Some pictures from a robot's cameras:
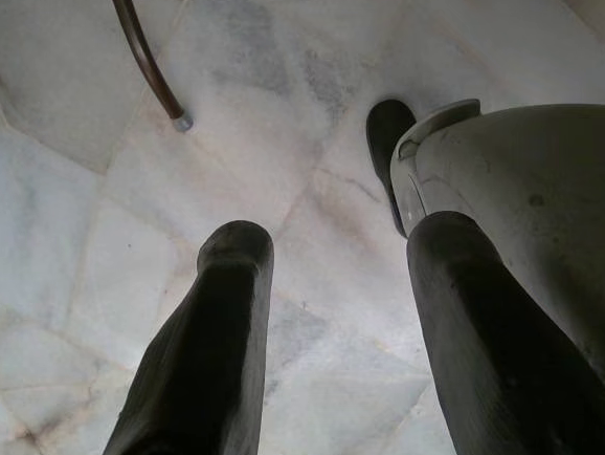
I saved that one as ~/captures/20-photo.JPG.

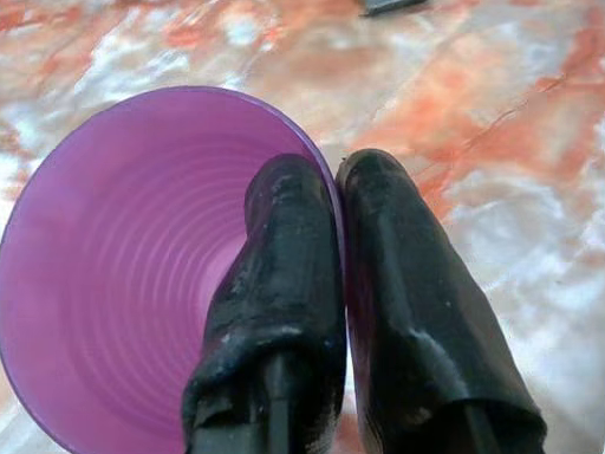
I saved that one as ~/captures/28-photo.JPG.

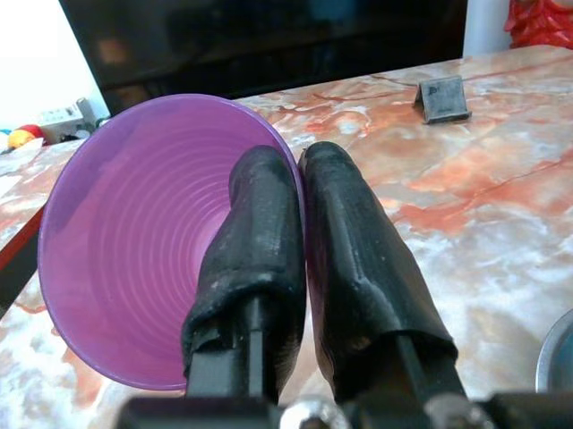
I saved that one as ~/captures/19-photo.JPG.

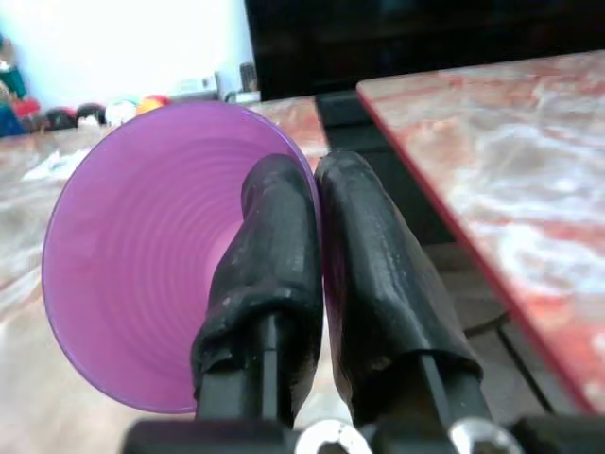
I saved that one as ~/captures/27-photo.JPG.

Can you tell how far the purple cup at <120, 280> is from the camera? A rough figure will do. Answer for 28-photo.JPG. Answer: Approx. 13 cm.
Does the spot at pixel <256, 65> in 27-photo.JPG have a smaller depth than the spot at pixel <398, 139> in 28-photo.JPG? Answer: No.
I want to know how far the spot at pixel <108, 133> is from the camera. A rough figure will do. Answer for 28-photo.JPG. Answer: Approx. 11 cm.
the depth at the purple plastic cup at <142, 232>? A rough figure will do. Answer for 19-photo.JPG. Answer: Approx. 13 cm.
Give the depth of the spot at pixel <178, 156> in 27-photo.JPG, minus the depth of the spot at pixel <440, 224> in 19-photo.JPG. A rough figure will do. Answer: -23 cm.
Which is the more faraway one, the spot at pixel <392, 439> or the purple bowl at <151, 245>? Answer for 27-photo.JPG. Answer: The purple bowl at <151, 245>.
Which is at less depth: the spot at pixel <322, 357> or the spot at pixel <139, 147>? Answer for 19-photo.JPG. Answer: The spot at pixel <322, 357>.
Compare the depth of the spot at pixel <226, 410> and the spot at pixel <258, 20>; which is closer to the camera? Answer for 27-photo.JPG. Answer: The spot at pixel <226, 410>.
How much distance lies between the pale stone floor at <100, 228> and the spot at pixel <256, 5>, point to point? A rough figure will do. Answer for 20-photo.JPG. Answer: Approx. 39 cm.
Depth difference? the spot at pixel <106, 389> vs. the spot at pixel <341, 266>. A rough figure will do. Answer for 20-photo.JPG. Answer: Approx. 10 cm.
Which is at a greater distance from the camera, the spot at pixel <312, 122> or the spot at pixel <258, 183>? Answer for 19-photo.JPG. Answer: The spot at pixel <312, 122>.
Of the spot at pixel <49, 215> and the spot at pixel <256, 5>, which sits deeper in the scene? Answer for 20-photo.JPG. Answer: The spot at pixel <49, 215>.
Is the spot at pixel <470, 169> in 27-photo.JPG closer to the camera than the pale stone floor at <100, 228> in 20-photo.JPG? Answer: Yes.
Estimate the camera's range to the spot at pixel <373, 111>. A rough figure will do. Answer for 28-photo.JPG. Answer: Approx. 36 cm.
